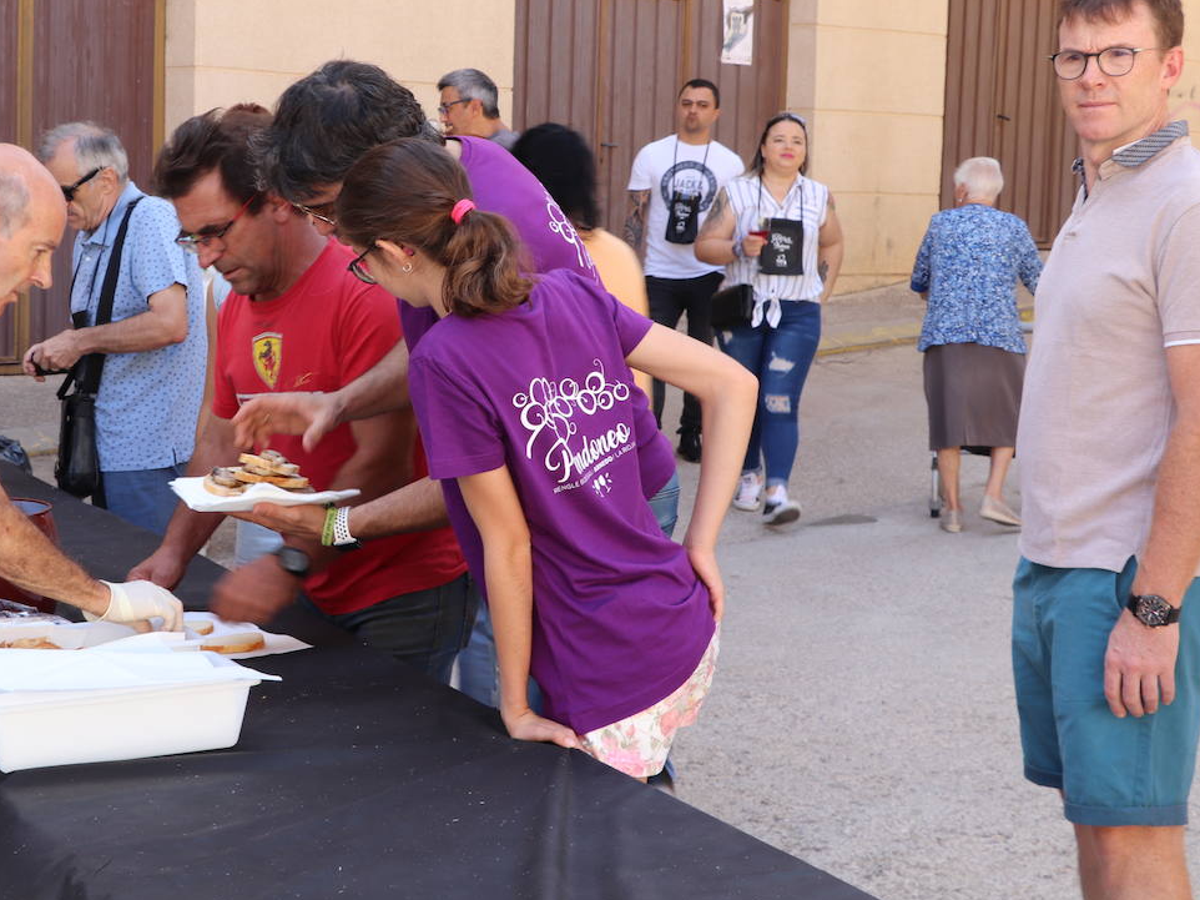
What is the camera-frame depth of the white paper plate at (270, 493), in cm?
283.8
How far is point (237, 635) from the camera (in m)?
3.04
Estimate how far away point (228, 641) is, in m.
2.98
